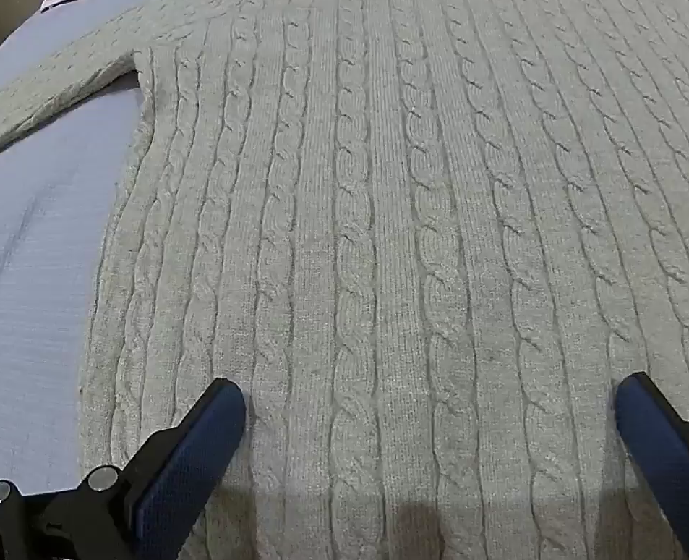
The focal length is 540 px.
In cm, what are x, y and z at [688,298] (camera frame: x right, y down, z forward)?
(9.6, 0.6, 11.0)

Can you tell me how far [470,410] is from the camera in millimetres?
108

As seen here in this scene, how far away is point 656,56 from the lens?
7.48 inches

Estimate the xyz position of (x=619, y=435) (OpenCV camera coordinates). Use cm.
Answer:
(6.4, 3.9, 9.8)

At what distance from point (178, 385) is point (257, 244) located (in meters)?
0.046

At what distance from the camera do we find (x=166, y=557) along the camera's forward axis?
0.241ft

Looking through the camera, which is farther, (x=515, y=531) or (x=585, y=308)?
(x=585, y=308)

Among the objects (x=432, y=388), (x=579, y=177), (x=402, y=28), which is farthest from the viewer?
(x=402, y=28)

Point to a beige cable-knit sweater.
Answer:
(433, 190)

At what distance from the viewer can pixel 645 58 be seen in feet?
0.619

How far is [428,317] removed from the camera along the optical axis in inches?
4.76

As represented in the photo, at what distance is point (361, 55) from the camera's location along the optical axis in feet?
0.673

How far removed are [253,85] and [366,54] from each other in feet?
0.176

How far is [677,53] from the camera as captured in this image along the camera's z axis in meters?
0.190

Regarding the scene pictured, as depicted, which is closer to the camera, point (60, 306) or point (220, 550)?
point (220, 550)

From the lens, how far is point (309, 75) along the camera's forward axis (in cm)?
20.1

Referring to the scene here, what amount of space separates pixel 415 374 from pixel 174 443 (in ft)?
0.193
